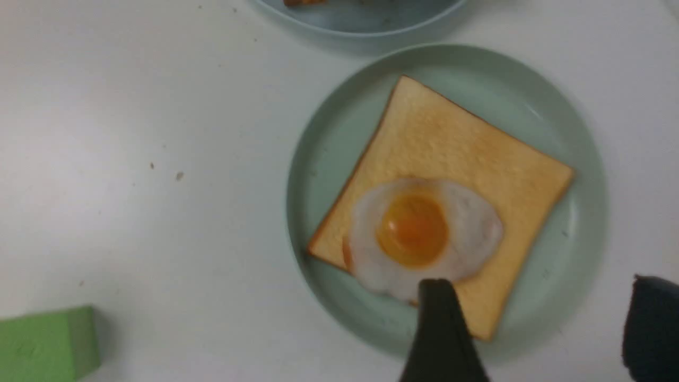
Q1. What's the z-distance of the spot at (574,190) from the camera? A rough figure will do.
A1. The depth is 29 cm.

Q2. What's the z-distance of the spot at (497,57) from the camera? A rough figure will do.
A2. The depth is 27 cm.

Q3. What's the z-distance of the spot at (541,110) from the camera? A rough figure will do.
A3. The depth is 28 cm.

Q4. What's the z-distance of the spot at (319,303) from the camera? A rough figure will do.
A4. The depth is 25 cm.

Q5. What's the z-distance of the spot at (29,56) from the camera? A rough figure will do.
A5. The depth is 24 cm.

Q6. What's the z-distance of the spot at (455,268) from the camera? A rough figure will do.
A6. The depth is 25 cm.

